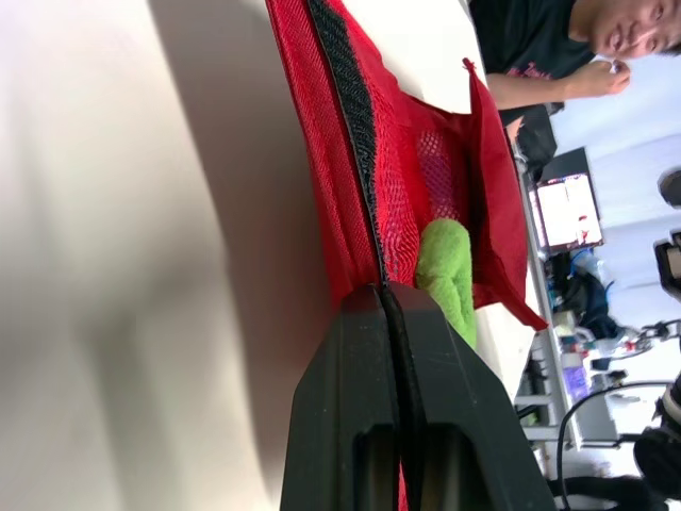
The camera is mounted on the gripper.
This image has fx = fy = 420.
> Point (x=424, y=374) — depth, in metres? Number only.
0.062
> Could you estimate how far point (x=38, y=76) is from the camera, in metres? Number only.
0.102
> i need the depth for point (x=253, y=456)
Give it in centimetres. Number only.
12.5
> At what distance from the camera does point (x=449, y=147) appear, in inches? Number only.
9.8
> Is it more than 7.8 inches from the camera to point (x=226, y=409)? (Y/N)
N
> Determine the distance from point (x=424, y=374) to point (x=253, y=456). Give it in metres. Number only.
0.085
